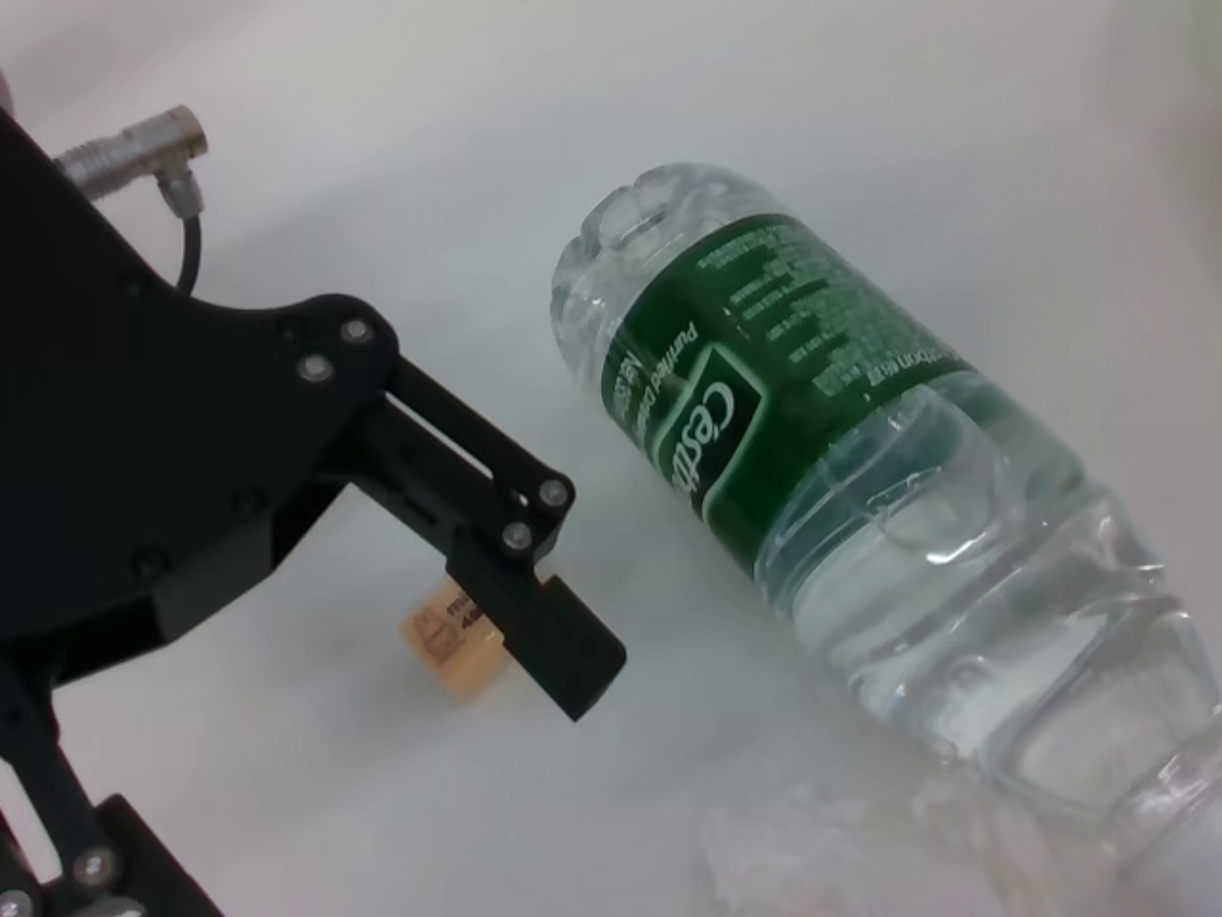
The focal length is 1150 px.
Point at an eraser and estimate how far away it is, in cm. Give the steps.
Location: (461, 642)
Endpoints: (419, 603), (491, 680)
Size in the image = sqrt((491 - 419)^2 + (680 - 603)^2) = 105 px
Actual size: about 2.4 cm
Distance = focal length * actual size / size in the image = 1150 * 2.4 / 105 = 26.3 cm
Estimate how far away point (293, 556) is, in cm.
29.0
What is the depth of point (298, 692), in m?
0.27
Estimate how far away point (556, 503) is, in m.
0.17
